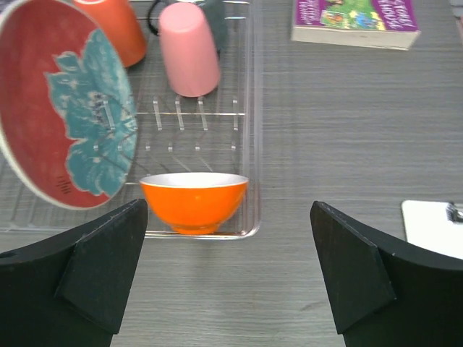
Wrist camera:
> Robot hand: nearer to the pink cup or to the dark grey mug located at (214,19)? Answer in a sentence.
My pick is the pink cup.
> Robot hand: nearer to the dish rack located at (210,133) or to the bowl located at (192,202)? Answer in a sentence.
My pick is the bowl.
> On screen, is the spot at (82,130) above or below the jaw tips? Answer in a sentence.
The spot at (82,130) appears above the jaw tips in the 2D image.
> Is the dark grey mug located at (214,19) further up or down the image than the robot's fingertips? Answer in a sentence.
The dark grey mug located at (214,19) is further up in the image.
